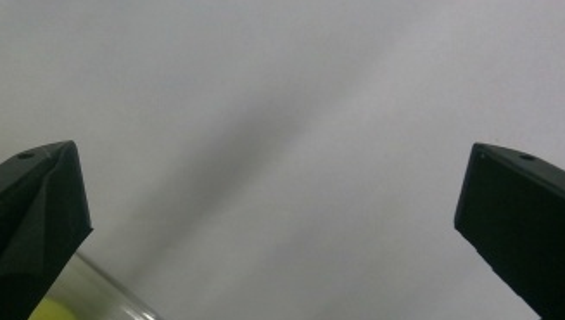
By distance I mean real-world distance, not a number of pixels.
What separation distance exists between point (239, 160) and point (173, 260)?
54 mm

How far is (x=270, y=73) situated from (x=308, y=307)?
0.110 meters

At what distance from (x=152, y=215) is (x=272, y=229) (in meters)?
0.052

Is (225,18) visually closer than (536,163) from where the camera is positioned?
No

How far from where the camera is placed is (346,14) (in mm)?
153

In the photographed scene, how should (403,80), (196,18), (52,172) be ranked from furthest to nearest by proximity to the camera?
(403,80) → (196,18) → (52,172)

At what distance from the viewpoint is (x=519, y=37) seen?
16.8 cm

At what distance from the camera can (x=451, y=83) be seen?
0.167m

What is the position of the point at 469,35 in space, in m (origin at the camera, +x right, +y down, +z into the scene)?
(0.077, -0.052, 0.164)

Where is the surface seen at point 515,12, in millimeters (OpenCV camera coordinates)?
(96, -61, 165)

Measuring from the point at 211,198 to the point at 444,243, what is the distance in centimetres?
11.4

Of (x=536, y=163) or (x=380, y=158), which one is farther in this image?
(x=380, y=158)

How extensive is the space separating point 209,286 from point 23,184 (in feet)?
0.389

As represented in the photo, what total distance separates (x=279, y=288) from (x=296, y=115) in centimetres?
8.1

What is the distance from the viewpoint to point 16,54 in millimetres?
134

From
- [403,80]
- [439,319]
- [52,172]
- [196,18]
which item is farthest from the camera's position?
[439,319]

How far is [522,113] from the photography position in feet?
0.577

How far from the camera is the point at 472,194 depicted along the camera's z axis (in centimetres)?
9.1

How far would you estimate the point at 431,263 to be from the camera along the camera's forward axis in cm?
18.5

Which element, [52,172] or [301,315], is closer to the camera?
[52,172]

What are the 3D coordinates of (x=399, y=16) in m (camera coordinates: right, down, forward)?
(0.047, -0.057, 0.157)

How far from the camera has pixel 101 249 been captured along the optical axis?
0.155m

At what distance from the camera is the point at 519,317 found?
0.202 m
